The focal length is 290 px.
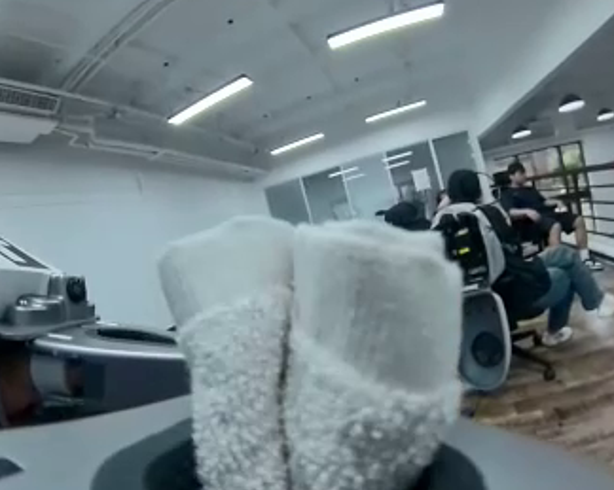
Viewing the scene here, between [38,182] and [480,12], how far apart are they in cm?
657.3

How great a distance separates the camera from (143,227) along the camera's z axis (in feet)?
12.771

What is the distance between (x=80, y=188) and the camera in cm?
302.5

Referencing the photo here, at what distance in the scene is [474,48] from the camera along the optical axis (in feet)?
13.815

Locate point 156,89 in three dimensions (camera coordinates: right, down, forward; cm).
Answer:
(-222.6, -232.5, 362.7)

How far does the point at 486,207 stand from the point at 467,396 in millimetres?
1001

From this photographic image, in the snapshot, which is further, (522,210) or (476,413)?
(522,210)

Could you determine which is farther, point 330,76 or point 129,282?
point 330,76

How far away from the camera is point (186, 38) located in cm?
285.0

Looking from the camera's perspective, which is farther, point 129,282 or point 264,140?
point 264,140

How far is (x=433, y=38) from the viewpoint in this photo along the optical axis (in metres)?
4.106

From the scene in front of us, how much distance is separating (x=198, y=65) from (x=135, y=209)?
7.436 feet

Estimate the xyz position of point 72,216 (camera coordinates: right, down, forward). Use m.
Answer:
(-2.862, -0.358, 2.879)

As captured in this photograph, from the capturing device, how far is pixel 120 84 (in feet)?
10.346

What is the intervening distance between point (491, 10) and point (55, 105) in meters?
5.707

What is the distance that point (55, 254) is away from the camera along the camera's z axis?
102.27 inches

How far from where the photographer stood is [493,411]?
113.6 cm

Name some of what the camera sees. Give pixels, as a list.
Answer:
- cloth (313, 405)
